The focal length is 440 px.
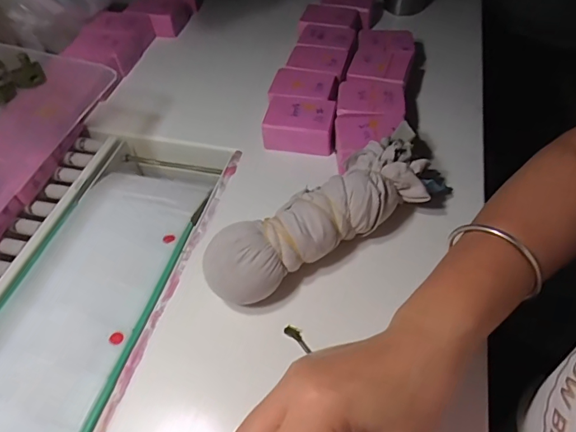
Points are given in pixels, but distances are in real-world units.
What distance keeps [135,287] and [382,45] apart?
400mm

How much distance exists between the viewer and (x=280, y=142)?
18.50 inches

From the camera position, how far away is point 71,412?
313mm

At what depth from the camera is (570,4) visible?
2.974 ft

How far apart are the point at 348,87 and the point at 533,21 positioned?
0.728m

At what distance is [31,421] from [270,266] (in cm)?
19.2

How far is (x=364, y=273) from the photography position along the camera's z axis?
39.2 centimetres

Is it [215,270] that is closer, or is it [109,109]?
[215,270]

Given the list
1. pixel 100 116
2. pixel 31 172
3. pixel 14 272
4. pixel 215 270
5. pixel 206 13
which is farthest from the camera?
pixel 206 13

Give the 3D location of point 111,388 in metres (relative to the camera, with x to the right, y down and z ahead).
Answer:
(-0.128, 0.126, 0.328)

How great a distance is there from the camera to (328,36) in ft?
1.849

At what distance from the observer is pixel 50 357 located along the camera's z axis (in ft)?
1.096

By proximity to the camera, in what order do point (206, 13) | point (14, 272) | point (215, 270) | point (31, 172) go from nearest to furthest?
1. point (215, 270)
2. point (14, 272)
3. point (31, 172)
4. point (206, 13)

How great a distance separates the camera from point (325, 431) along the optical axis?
200 mm

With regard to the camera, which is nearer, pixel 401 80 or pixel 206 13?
pixel 401 80

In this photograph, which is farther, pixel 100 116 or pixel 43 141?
pixel 100 116

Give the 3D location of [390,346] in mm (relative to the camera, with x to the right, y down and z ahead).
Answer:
(54, 68, 230)

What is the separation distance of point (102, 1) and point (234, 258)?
493 millimetres

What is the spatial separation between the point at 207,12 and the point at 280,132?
346mm

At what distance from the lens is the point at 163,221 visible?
16.33 inches

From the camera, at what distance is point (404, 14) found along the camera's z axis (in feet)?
2.149

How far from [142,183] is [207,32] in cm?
33.4

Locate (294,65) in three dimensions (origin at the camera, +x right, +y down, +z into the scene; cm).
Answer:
(0.8, -17.9, 52.8)
